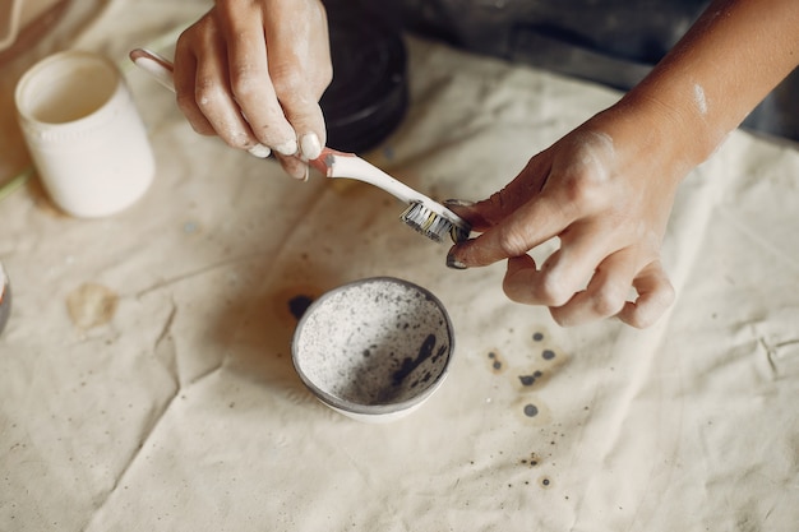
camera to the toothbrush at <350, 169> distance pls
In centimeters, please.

53.5 cm or so.

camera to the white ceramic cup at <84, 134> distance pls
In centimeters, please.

59.2 cm or so.

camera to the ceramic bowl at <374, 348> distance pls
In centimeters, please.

56.8 cm or so.

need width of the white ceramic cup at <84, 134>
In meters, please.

I'd estimate 0.062 m.

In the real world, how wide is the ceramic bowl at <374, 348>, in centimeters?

About 7.8 cm across.

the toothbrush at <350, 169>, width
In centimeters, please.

Around 1.1 cm across.

